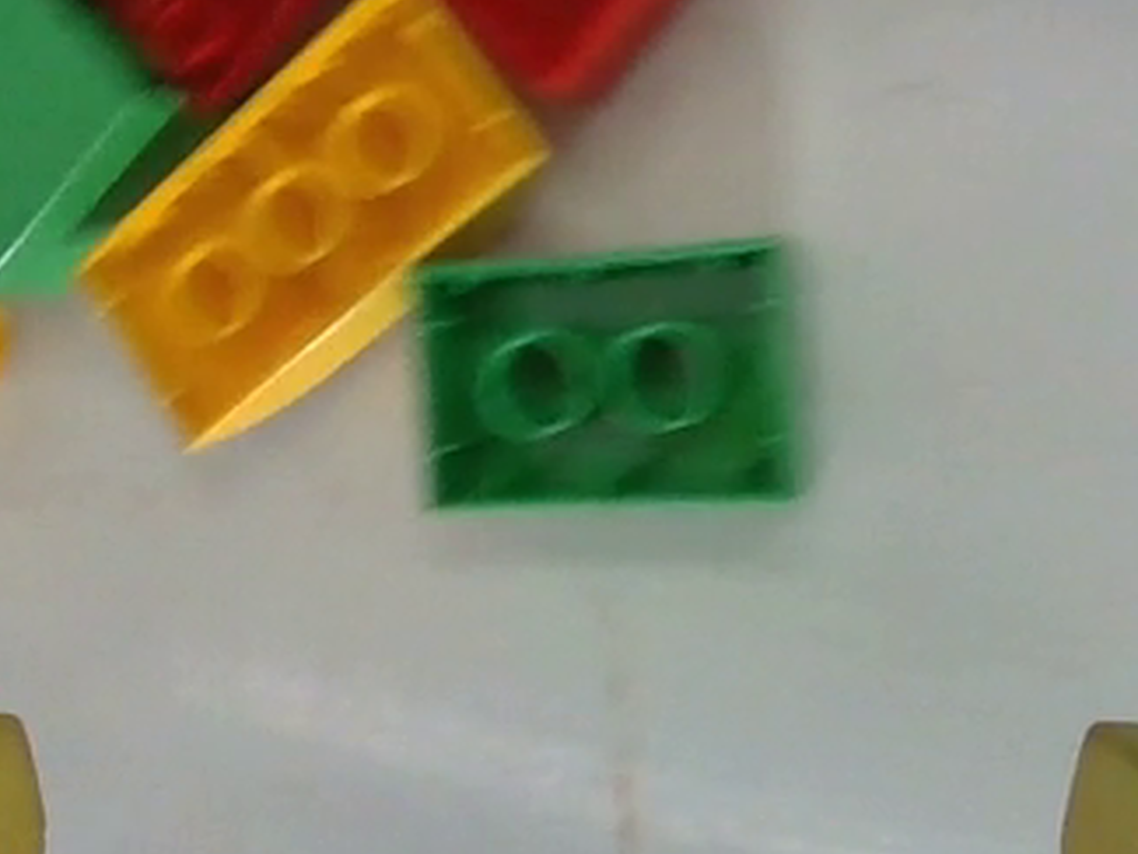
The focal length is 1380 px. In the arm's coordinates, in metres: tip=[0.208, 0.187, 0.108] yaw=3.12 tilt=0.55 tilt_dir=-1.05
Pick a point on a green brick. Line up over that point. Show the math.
Green brick: pixel (625, 379)
Going straight down, the gripper lands at: (771, 544)
Error right in the image ~ -0.015 m
Error up in the image ~ 0.023 m
Image right, in the arm's axes = (cos(yaw), sin(yaw)) = (cos(3.12), sin(3.12)) = (-1.000, 0.022)
Image up, in the arm's axes = (-sin(yaw), cos(yaw)) = (-0.022, -1.000)
Move = error right * image right + error up * image up = -0.015 * (-1.000, 0.022) + 0.023 * (-0.022, -1.000) = (0.014, -0.023) m
New position = tip + move = (0.208, 0.187) + (0.014, -0.023) = (0.222, 0.164) m
Distance to move = sqrt(0.014**2 + (-0.023)**2) = 0.027 m
Lined up before moving (within 0.02 m)? 0.027 >= 0.02, so no
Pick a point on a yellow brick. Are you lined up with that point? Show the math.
Yellow brick: pixel (257, 267)
Going straight down, the gripper lands at: (771, 544)
Error right in the image ~ -0.067 m
Error up in the image ~ 0.037 m
Image right, in the arm's axes = (cos(yaw), sin(yaw)) = (cos(3.12), sin(3.12)) = (-1.000, 0.022)
Image up, in the arm's axes = (-sin(yaw), cos(yaw)) = (-0.022, -1.000)
Move = error right * image right + error up * image up = -0.067 * (-1.000, 0.022) + 0.037 * (-0.022, -1.000) = (0.066, -0.038) m
New position = tip + move = (0.208, 0.187) + (0.066, -0.038) = (0.274, 0.149) m
Distance to move = sqrt(0.066**2 + (-0.038)**2) = 0.076 m
Lined up (within 0.02 m)? 0.076 >= 0.02, so no
